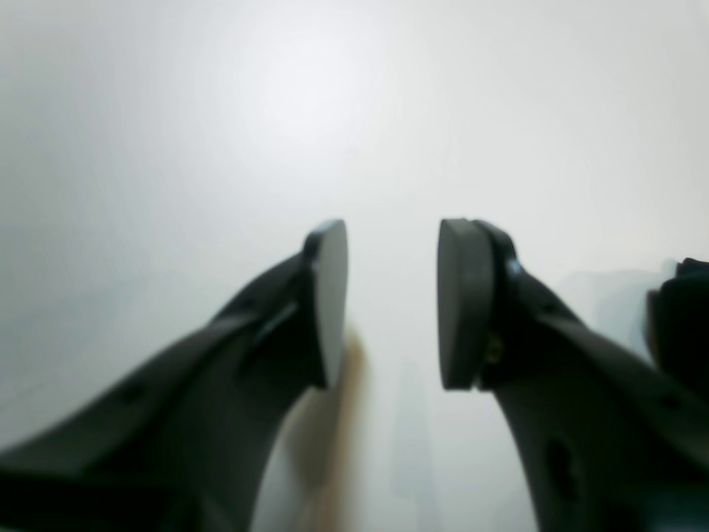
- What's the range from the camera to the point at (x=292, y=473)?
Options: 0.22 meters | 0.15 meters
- 0.15 meters
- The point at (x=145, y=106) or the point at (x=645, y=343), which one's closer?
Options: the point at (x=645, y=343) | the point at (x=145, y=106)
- the point at (x=145, y=106)
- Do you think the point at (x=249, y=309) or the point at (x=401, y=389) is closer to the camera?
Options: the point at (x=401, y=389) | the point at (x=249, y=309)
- the point at (x=249, y=309)
